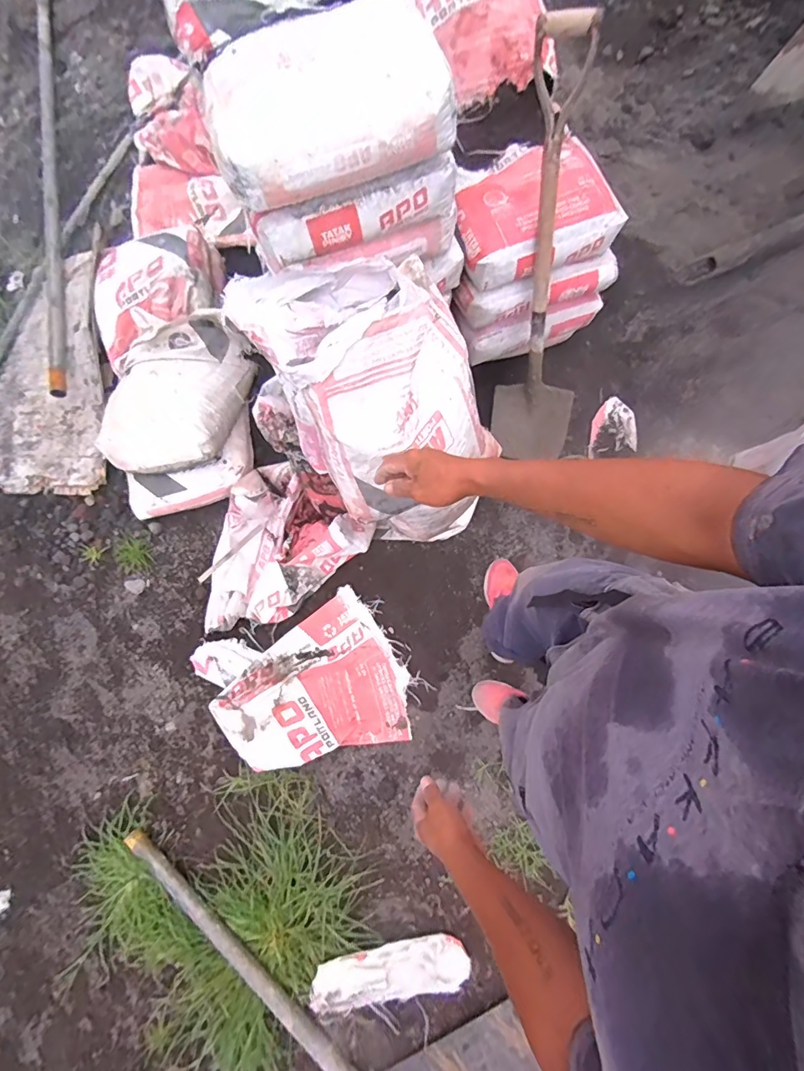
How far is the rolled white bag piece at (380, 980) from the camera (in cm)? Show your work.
Edge pixels: (310, 990), (470, 959)
Real size: about 39.7 cm
Size in pixels = sqrt((470 - 310)^2 + (990 - 959)^2) = 163 px
Focal length: about 480 px
Depth = focal length * real size / size in pixels = 480 * 39.7 / 163 = 116.9 cm
